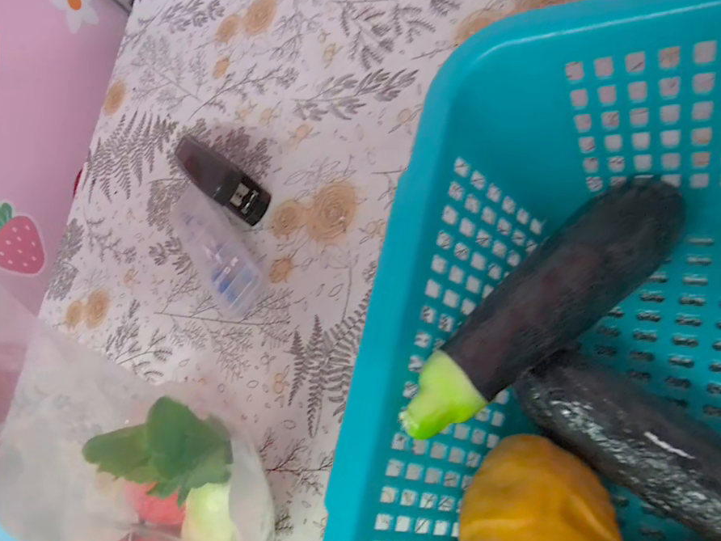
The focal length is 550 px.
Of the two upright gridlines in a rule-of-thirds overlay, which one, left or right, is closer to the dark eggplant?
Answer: Right.
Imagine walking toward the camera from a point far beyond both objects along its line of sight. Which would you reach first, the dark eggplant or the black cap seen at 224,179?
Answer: The black cap.
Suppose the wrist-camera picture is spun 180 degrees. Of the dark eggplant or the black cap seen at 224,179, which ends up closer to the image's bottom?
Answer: The black cap.
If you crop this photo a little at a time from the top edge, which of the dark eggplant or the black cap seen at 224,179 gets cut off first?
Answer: The black cap.
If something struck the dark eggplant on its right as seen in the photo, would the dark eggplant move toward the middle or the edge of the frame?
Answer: The middle.
